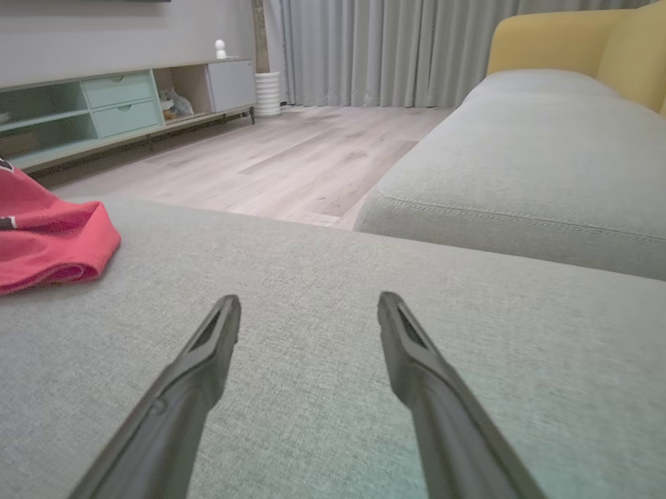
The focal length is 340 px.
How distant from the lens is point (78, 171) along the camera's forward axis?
1.93m

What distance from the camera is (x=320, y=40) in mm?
3507

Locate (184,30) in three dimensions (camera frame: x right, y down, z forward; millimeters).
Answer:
(-1111, -1635, 2568)

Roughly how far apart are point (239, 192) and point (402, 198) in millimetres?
1163

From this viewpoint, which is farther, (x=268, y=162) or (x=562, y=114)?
(x=268, y=162)

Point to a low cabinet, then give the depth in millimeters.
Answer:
[102, 104], 1790 millimeters

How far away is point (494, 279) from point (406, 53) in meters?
3.54

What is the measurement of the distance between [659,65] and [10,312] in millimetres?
1689

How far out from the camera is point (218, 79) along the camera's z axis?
8.157ft

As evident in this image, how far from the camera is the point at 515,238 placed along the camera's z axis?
43.2 centimetres

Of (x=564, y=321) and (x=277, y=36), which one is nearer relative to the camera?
(x=564, y=321)

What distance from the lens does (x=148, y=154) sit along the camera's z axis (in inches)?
86.28

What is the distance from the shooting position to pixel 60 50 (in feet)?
6.04

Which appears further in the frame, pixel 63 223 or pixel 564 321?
pixel 63 223

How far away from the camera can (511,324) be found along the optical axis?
19.1cm

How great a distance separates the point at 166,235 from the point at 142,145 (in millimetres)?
2565

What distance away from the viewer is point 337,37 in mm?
3424

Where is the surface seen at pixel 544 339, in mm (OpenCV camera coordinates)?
(108, 46, 180)
